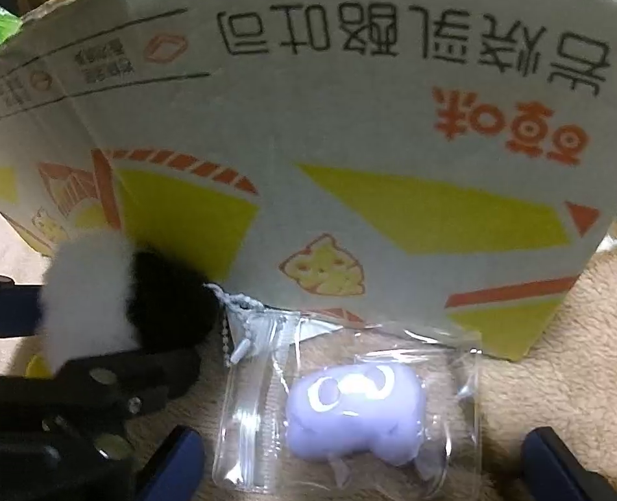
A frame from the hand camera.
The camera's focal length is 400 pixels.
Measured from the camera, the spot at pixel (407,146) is 0.06 m away.
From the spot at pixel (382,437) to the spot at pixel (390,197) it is 0.06 m.
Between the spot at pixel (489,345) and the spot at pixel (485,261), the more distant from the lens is the spot at pixel (489,345).
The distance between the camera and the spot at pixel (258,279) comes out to 0.12 m.
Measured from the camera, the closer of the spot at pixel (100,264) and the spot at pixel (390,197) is the spot at pixel (390,197).
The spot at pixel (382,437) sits 0.10 m from the camera.
